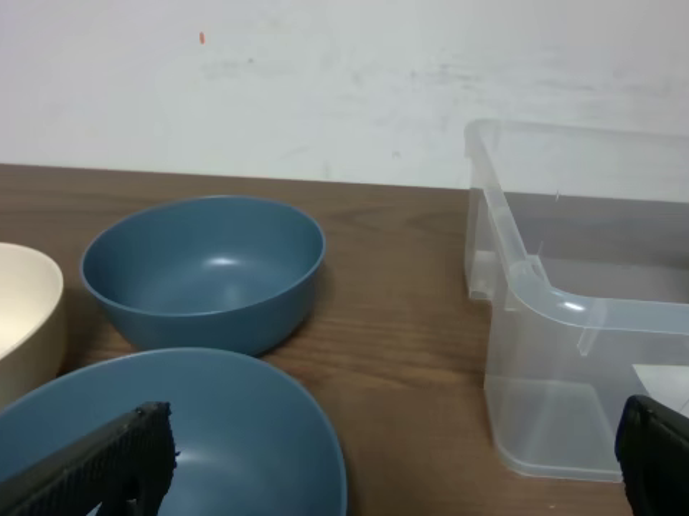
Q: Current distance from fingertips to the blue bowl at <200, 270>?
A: approx. 34.9 cm
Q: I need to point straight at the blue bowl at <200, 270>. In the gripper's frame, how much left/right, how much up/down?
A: left 16.2 cm / down 11.5 cm
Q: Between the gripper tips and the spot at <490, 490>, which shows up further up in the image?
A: the gripper tips
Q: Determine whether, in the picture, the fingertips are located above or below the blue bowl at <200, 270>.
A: below
